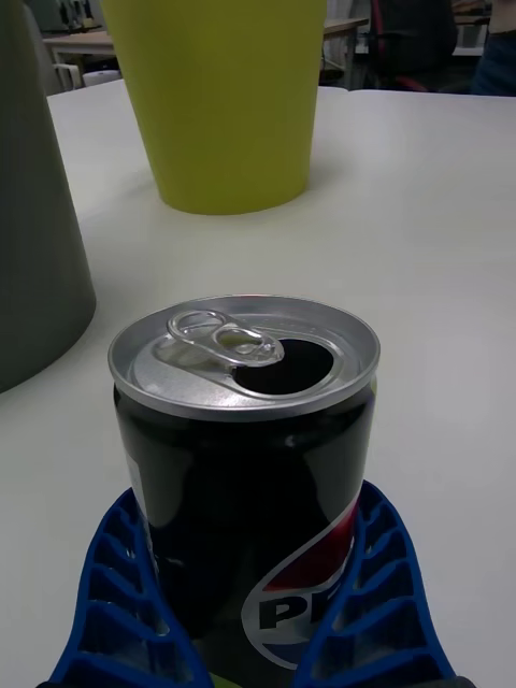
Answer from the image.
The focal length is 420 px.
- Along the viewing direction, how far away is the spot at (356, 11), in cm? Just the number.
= 269.9
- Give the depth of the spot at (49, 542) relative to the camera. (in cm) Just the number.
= 16.5
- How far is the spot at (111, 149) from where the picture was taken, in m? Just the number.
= 0.585
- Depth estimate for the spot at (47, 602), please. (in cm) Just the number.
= 14.8
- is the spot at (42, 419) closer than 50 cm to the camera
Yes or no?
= Yes
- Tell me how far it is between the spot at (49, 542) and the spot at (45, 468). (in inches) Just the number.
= 1.5
